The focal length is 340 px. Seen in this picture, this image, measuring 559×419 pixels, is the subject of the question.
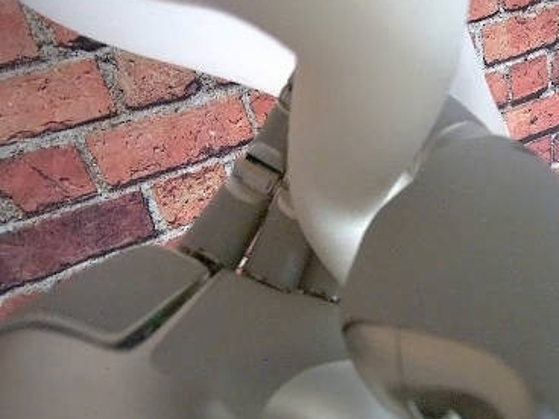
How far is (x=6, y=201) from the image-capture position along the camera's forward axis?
1.423ft

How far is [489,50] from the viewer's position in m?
0.501

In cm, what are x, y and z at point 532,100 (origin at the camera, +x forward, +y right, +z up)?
(53.5, 45.6, 18.3)

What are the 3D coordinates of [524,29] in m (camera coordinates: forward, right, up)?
(0.505, 0.414, 0.283)

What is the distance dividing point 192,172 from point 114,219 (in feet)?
0.335

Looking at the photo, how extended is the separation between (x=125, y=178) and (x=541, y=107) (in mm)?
679

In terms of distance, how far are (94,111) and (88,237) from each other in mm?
136

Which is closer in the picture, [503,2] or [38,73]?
[38,73]

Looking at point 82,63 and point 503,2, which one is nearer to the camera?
point 82,63

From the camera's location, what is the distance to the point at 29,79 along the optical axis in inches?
16.26

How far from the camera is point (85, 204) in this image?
0.448m

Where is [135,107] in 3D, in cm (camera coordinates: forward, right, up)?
(43.4, -15.8, 10.9)

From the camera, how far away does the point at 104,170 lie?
0.443 metres

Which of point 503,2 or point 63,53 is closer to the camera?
point 63,53

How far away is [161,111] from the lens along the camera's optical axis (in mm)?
439

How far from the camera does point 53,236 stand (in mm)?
448

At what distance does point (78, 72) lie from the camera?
41.8 centimetres

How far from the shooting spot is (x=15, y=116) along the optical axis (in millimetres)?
419

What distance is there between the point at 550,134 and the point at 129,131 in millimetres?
696

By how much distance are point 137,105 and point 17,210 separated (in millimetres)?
165
